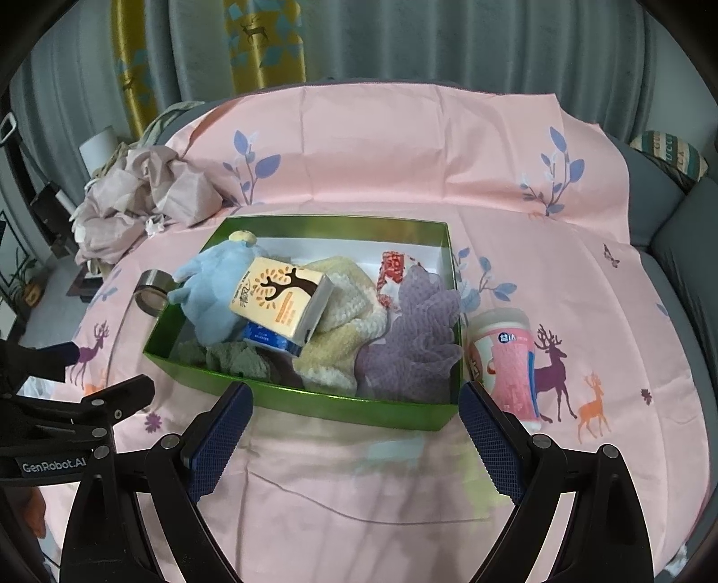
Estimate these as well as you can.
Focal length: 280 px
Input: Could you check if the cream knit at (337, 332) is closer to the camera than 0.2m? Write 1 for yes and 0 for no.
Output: 0
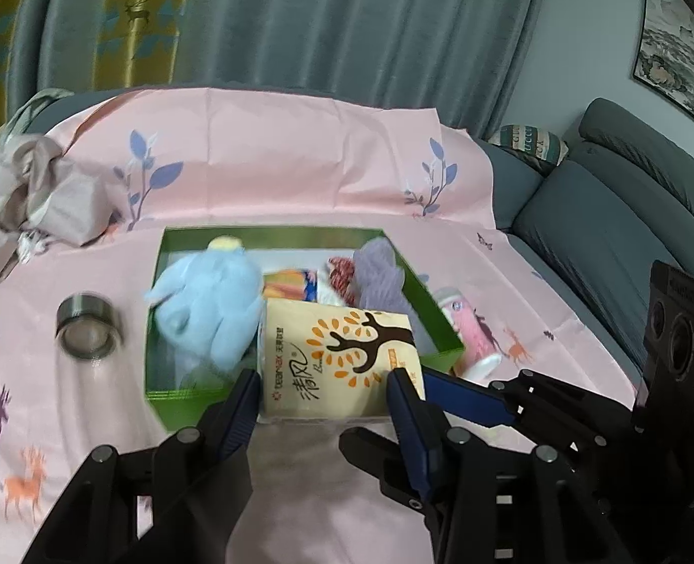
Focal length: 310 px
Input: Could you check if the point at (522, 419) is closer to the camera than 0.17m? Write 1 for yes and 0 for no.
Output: 1
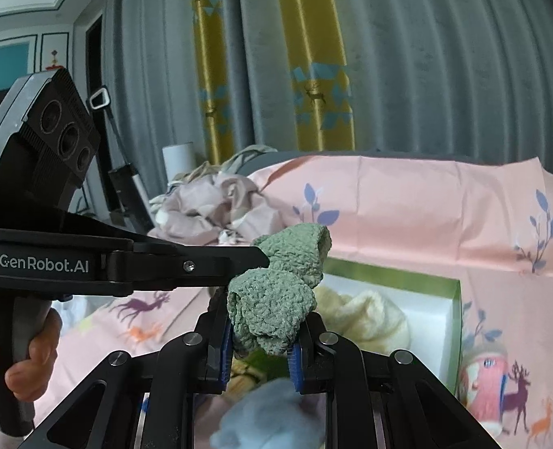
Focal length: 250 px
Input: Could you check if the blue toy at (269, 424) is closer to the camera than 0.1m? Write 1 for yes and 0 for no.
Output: 0
